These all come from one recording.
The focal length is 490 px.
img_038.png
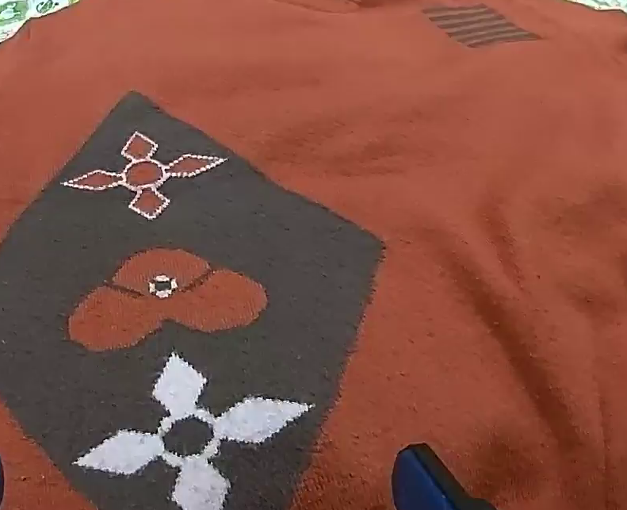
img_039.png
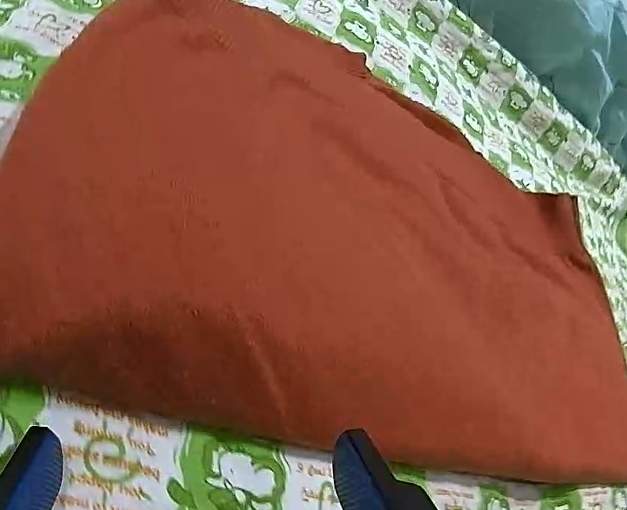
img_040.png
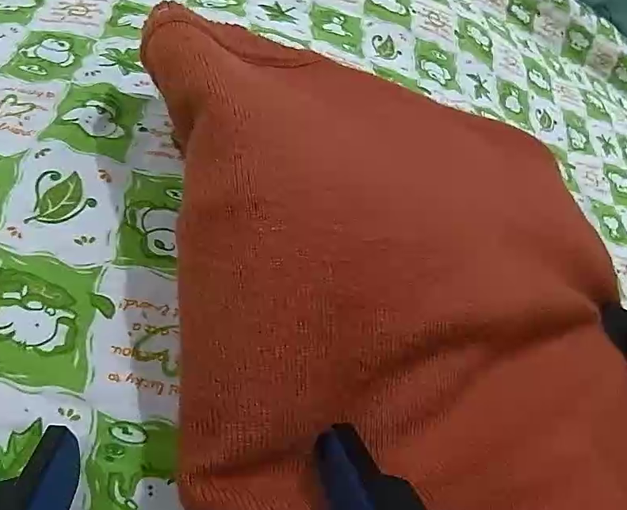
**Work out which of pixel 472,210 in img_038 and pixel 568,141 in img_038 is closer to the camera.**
Comparing pixel 472,210 in img_038 with pixel 568,141 in img_038, the nearer to the camera is pixel 472,210 in img_038.

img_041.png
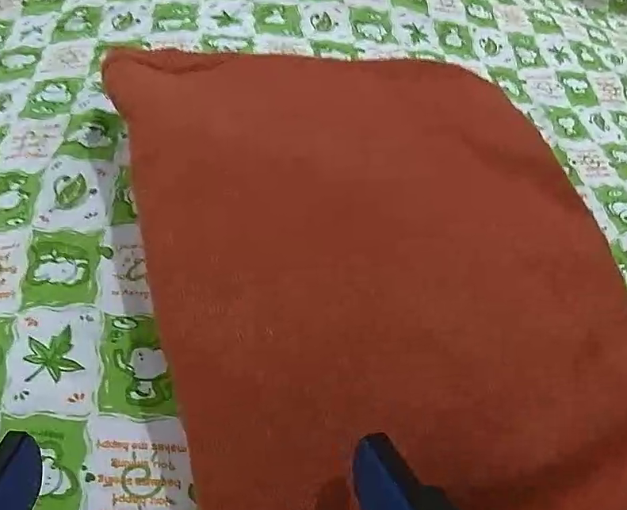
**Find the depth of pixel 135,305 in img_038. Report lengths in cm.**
Pixel 135,305 in img_038 has a depth from the camera of 16.7 centimeters.

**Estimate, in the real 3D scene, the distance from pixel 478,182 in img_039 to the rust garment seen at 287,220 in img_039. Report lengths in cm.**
Pixel 478,182 in img_039 and the rust garment seen at 287,220 in img_039 are 24.5 centimeters apart.

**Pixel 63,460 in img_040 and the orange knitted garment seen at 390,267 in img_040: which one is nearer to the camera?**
Looking at pixel 63,460 in img_040 and the orange knitted garment seen at 390,267 in img_040, the camera sits closer to pixel 63,460 in img_040.

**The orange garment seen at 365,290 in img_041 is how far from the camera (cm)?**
In camera coordinates, the orange garment seen at 365,290 in img_041 has a depth of 18.3 centimeters.

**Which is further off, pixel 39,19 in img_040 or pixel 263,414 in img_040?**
Between pixel 39,19 in img_040 and pixel 263,414 in img_040, the greater distance from the camera belongs to pixel 39,19 in img_040.

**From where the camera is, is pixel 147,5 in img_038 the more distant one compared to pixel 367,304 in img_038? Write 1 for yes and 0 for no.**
1

